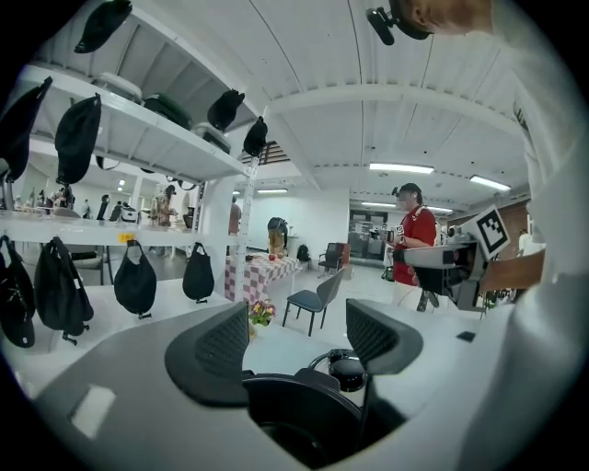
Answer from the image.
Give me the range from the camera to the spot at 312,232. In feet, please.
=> 14.6 ft from the camera.
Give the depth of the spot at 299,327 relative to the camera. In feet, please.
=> It's 4.9 ft away.
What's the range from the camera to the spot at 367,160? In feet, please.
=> It's 8.8 ft away.
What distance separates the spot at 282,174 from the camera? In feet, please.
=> Somewhere near 12.5 ft.
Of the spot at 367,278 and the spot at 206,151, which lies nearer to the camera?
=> The spot at 206,151 is nearer the lens.
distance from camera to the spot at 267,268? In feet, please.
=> Looks like 3.9 ft.
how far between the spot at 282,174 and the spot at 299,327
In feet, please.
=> The distance is about 12.1 ft.
